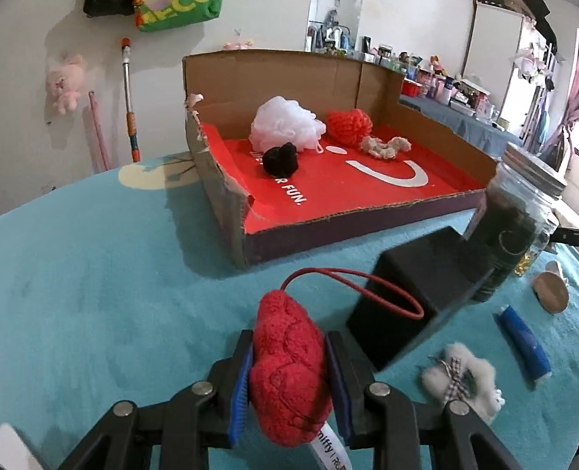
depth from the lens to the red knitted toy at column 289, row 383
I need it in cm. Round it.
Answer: 8 centimeters from the camera.
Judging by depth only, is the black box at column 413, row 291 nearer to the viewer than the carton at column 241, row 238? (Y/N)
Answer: Y
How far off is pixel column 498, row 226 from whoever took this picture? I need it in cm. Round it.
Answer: 15 centimeters.
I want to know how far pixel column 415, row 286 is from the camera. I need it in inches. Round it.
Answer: About 4 inches.
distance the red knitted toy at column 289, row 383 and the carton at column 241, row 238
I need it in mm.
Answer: They're about 102 millimeters apart.
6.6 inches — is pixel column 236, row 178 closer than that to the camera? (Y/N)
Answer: N
